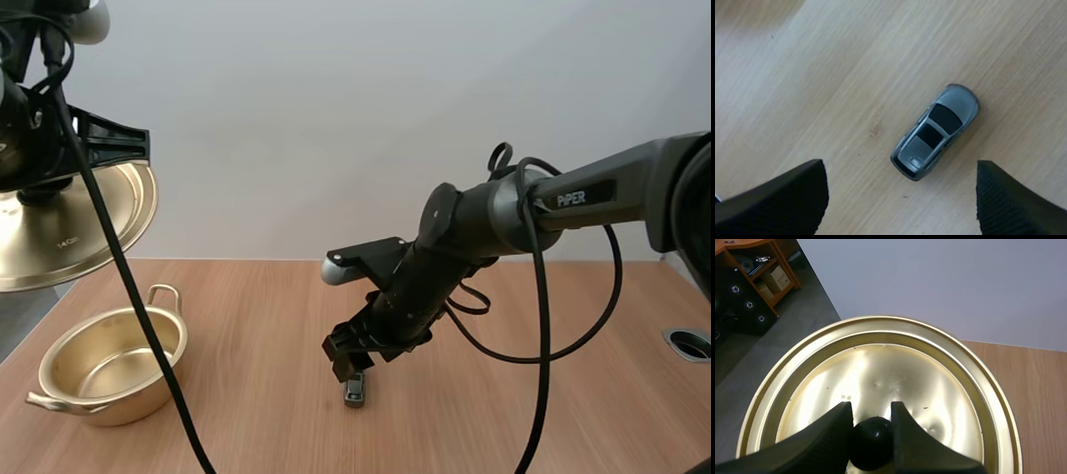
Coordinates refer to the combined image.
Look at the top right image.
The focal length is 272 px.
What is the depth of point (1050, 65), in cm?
17.3
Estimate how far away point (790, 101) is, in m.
0.205
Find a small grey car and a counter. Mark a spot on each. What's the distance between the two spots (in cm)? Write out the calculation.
Small grey car: pixel (935, 130), depth ≈ 16.1 cm
Counter: pixel (1056, 31), depth ≈ 17.5 cm
Difference in the image plane ≈ 10.0 cm
Depth difference = 17.5 - 16.1 = 1.4 cm
Distance = √(difference in the image plane² + depth difference²) = √(10.0² + 1.4²) = 10.1 cm
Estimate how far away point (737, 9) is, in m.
0.222
